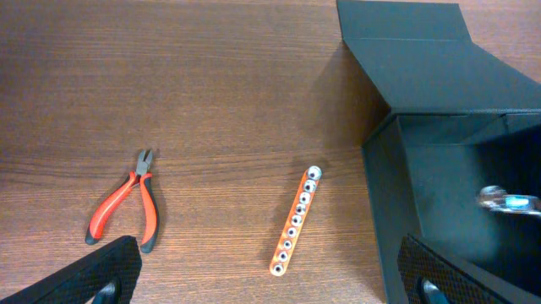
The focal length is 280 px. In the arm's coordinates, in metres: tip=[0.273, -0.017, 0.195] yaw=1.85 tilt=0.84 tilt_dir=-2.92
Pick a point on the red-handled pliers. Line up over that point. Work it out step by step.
Red-handled pliers: at (139, 176)
Going straight down, the gripper lands at: (257, 257)
Offset right in the image ≈ -0.130 m
Offset up in the image ≈ 0.080 m
Image right, in the arm's axes = (cos(yaw), sin(yaw)) = (cos(1.85), sin(1.85)) = (-0.276, 0.961)
Image up, in the arm's axes = (-sin(yaw), cos(yaw)) = (-0.961, -0.276)
Move = offset right × image right + offset up × image up = -0.130 × (-0.276, 0.961) + 0.080 × (-0.961, -0.276) = (-0.041, -0.147) m
Goal = tip + move = (0.273, -0.017) + (-0.041, -0.147) = (0.232, -0.164) m
Length of the move = √((-0.041)² + (-0.147)²) = 0.153 m
Already lined up (within 0.02 m)? 0.153 ≥ 0.02, so no
